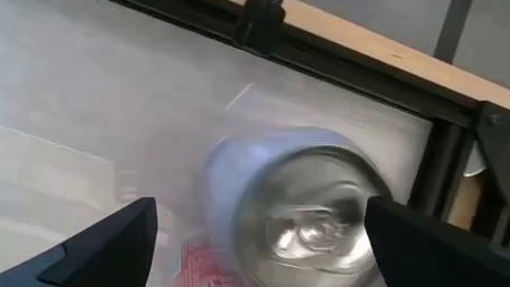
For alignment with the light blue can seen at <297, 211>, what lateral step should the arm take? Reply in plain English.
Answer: Around 1.1 cm right.
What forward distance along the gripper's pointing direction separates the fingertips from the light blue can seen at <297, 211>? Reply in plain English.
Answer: The light blue can seen at <297, 211>: 0.5 cm.
